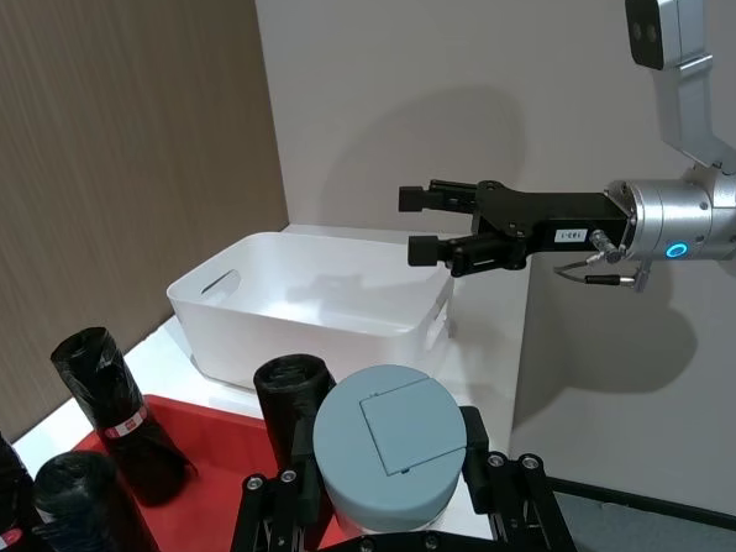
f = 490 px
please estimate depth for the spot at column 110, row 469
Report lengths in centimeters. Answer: Approx. 26.2 cm.
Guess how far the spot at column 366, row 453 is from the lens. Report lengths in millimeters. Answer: Approx. 158 mm.
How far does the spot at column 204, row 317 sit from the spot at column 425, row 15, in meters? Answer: Approx. 0.590 m.
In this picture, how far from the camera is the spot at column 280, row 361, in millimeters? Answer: Approx. 333 mm.
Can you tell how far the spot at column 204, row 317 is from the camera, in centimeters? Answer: Approx. 52.0 cm.
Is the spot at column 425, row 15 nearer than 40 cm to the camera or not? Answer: No.
